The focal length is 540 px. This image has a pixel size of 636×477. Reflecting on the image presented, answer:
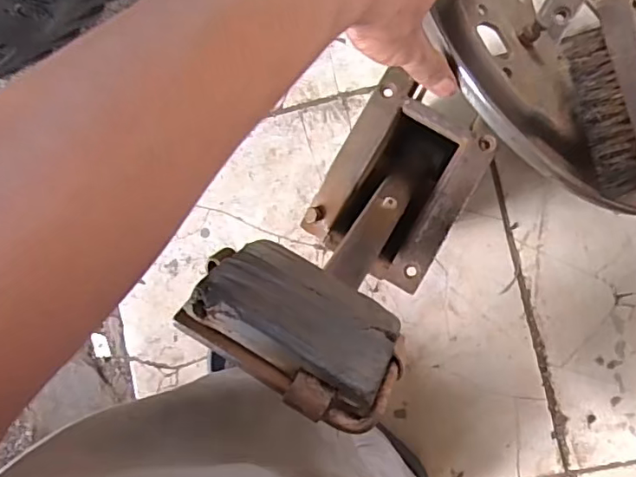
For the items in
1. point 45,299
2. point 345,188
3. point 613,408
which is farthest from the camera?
point 613,408

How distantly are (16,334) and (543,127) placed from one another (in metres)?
0.325

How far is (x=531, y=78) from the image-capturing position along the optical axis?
0.355 metres

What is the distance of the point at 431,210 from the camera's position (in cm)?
39.6

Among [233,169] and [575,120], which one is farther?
[233,169]

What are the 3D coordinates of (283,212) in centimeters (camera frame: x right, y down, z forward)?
(-3.5, -2.7, 54.8)

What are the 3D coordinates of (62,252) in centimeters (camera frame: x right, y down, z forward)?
(-6.8, 0.4, 14.4)

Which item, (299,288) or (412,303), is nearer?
(299,288)

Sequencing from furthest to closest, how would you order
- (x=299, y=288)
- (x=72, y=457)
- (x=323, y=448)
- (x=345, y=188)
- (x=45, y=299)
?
(x=345, y=188) > (x=323, y=448) > (x=299, y=288) > (x=72, y=457) > (x=45, y=299)

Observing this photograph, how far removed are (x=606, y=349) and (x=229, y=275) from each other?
0.430 m

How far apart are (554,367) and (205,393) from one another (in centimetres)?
37.6

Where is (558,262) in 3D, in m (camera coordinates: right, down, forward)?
(0.229, 0.023, 0.516)

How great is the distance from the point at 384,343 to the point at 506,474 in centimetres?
37.8

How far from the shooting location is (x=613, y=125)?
33.1cm

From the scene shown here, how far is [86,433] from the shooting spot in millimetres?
199

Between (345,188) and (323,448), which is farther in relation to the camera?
(345,188)

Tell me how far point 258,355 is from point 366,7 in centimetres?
14.8

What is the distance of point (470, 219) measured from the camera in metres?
0.528

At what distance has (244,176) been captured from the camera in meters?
0.555

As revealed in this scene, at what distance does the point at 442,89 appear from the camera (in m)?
0.329

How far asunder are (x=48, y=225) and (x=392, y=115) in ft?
0.995

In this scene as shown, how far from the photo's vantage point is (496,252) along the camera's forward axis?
52.4cm

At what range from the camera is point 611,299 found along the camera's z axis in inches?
19.96
